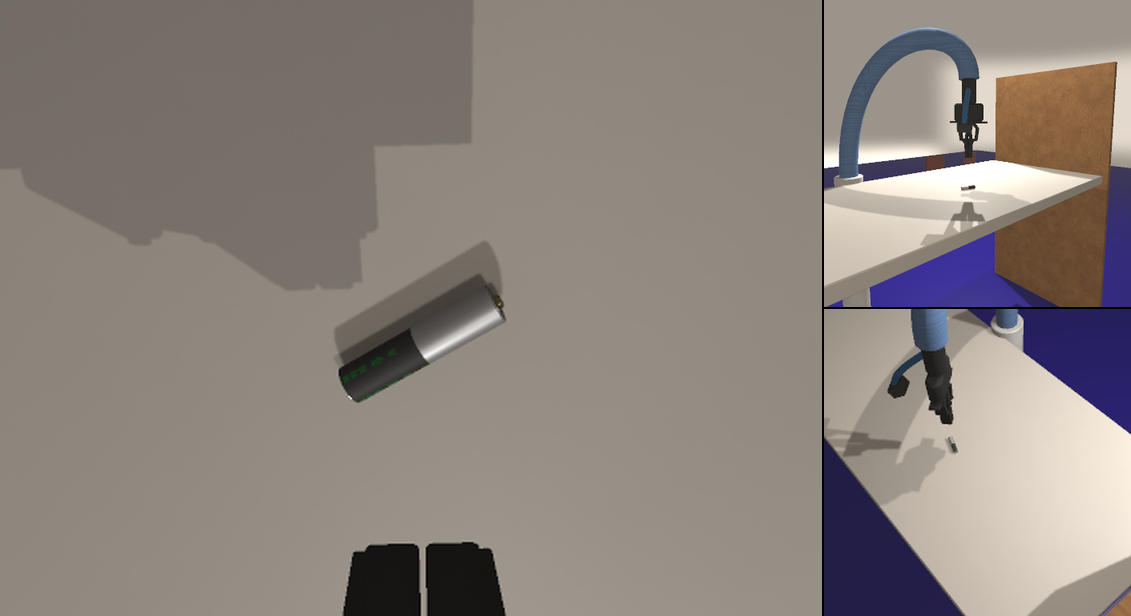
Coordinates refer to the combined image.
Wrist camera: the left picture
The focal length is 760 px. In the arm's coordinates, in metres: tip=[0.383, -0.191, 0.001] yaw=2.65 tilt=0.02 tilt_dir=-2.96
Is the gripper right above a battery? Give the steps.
Battery: pixel (423, 344)
Going straight down, the gripper lands at: (413, 350)
Gap right in the picture ~ 0.002 m
Gap up in the picture ~ 0.002 m
Picture right, in the arm's axes = (cos(yaw), sin(yaw)) = (cos(2.65), sin(2.65)) = (-0.882, 0.472)
Picture up, in the arm's axes = (-sin(yaw), cos(yaw)) = (-0.472, -0.882)
Move = gap right * picture right + gap up * picture up = 0.002 * (-0.882, 0.472) + 0.002 * (-0.472, -0.882) = (-0.003, -0.001) m
Target = tip + move = (0.383, -0.191) + (-0.003, -0.001) = (0.380, -0.192) m
Distance to move = sqrt((-0.003)**2 + (-0.001)**2) = 0.003 m
Lined up (within 0.02 m)? 0.003 < 0.02, so yes
